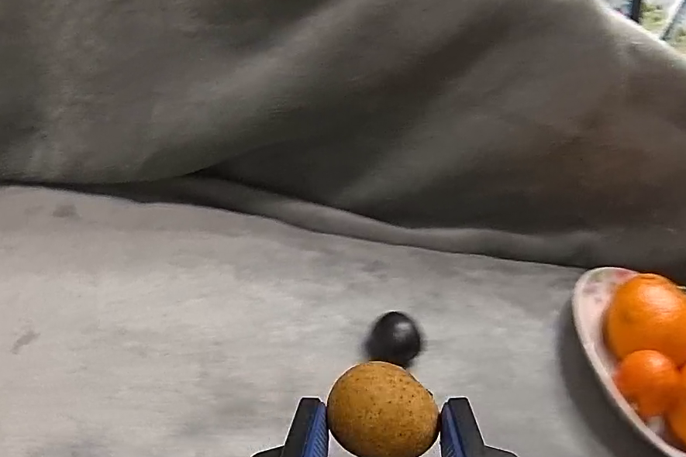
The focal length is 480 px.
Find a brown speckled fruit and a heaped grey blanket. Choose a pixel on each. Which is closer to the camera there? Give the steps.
Brown speckled fruit: pixel (383, 416), depth ≈ 11.3 cm
Heaped grey blanket: pixel (318, 35), depth ≈ 21.3 cm
Comparison: 11.3 < 21.3
Closer: brown speckled fruit
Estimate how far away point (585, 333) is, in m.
0.256
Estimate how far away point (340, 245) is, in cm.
28.9
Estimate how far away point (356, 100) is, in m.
0.249
